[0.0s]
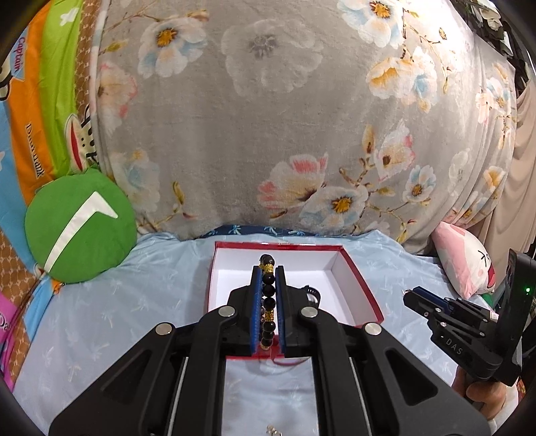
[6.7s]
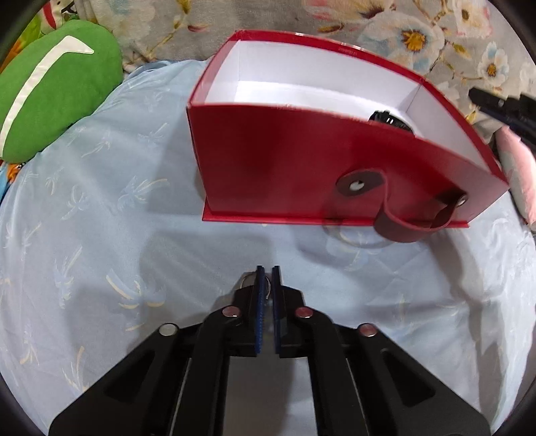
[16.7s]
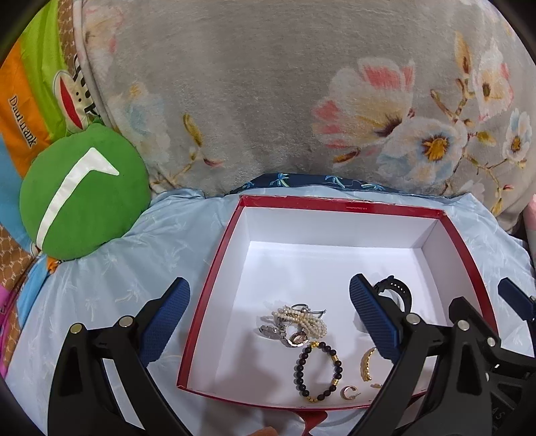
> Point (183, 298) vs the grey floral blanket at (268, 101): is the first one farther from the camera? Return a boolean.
false
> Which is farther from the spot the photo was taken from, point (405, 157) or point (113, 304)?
point (405, 157)
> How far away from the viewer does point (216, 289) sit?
19.7 centimetres
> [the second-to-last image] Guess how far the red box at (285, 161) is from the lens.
10.4 centimetres
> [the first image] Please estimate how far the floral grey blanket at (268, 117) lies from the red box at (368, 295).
45.0 centimetres
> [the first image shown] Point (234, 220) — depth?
60.7 centimetres
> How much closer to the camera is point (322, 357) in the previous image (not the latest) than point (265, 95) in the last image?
23.4 centimetres
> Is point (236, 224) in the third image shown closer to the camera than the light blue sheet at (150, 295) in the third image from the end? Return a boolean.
true
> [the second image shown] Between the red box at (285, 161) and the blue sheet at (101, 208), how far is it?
16.5 centimetres
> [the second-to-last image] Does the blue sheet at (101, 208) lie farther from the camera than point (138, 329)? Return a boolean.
true
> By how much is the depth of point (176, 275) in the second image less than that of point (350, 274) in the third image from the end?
34.5 centimetres
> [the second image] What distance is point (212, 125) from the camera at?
8.3 centimetres
